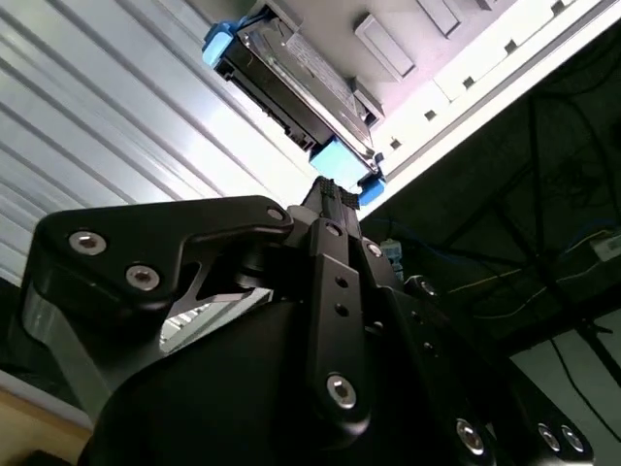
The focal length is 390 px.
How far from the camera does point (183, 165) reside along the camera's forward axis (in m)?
0.381

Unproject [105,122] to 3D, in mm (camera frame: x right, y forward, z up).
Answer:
(-193, 361, 102)

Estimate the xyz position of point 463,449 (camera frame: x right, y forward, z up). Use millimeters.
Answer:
(25, 63, -36)

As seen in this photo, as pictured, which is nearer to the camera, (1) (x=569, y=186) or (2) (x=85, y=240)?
(2) (x=85, y=240)

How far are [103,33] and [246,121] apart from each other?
137mm

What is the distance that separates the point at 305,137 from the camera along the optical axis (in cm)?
20.0

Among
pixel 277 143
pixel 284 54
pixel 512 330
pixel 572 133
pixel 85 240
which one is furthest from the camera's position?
pixel 512 330

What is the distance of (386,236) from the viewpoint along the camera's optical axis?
137.4 centimetres

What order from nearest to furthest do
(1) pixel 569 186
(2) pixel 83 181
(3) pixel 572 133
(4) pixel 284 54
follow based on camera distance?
(4) pixel 284 54 → (2) pixel 83 181 → (3) pixel 572 133 → (1) pixel 569 186

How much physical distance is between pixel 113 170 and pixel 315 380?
1.280ft

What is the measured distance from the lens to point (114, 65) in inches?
13.08

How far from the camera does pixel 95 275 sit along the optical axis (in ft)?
0.217

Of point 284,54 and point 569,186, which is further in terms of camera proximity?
point 569,186

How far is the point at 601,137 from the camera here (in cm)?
114.5

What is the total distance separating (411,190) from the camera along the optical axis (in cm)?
127.5

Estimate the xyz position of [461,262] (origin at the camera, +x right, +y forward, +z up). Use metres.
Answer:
(0.556, 1.398, -0.115)

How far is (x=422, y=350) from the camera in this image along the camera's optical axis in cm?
8.3

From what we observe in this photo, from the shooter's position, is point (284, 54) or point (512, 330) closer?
point (284, 54)

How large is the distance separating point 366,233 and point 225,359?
1.327 metres

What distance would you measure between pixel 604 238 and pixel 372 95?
55.15 inches

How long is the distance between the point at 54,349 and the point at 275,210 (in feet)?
0.211

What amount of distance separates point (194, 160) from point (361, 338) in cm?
33.6

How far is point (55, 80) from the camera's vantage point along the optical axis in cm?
34.1
